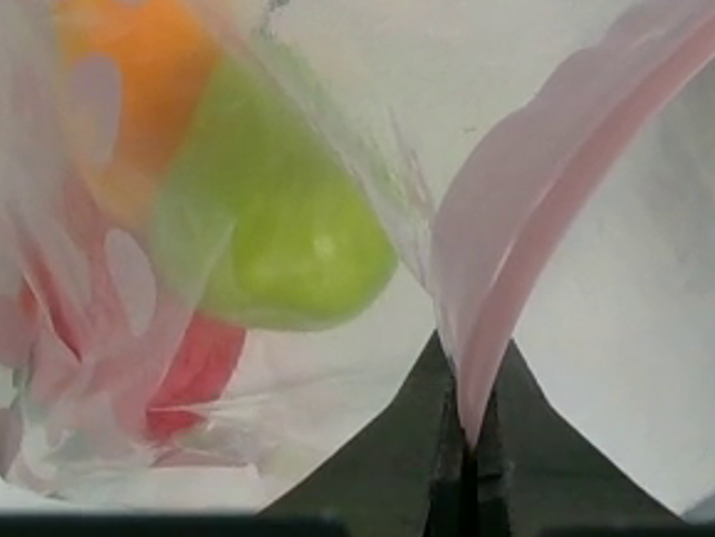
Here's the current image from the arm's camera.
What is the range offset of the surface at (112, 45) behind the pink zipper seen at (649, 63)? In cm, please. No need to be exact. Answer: 20 cm
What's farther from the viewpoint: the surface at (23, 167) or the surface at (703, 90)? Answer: the surface at (703, 90)
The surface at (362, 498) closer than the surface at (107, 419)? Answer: yes
